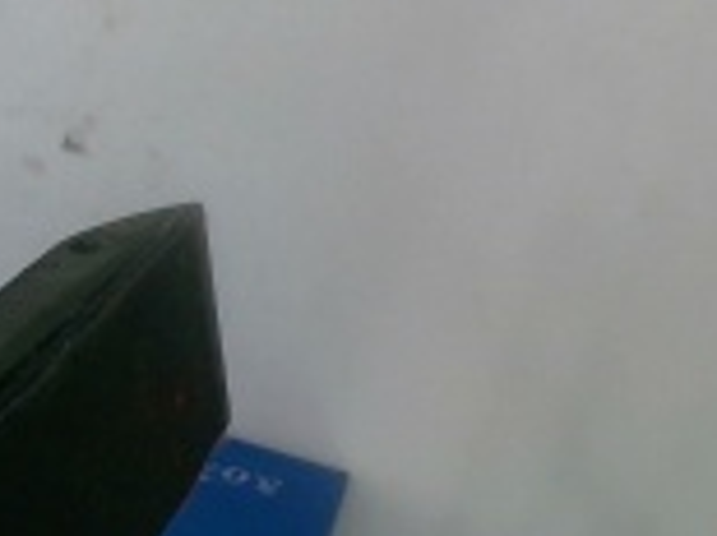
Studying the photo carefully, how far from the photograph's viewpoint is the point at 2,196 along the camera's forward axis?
350 millimetres

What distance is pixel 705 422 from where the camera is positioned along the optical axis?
33.9 cm

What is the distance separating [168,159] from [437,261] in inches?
3.66

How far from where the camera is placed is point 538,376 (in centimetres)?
34.2

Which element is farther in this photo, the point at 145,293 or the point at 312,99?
the point at 312,99

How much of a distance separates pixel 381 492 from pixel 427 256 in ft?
0.269

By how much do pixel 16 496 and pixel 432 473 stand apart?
287mm

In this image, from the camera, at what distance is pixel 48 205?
34.9 centimetres

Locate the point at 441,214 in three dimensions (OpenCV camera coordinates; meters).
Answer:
(0.028, -0.018, 0.337)

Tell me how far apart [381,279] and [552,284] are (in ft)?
0.188

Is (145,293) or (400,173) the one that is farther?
(400,173)

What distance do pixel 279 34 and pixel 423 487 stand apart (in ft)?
0.522

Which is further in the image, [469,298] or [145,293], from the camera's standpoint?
[469,298]

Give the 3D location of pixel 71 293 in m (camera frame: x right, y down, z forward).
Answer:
(-0.022, 0.002, 0.086)

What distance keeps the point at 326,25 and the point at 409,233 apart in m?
0.073

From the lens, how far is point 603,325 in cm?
33.8

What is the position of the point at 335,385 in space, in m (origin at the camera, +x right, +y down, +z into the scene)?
(-0.006, 0.039, 0.349)

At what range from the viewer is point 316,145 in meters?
0.338

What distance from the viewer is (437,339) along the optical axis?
343 millimetres

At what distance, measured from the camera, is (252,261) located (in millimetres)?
345

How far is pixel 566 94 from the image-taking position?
12.87 inches
